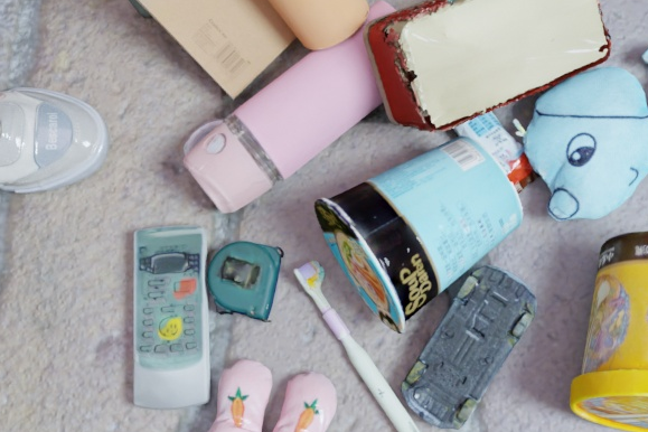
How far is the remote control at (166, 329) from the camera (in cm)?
76.9
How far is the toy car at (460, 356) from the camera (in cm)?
73.0
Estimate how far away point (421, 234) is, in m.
0.677
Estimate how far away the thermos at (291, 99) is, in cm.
79.4
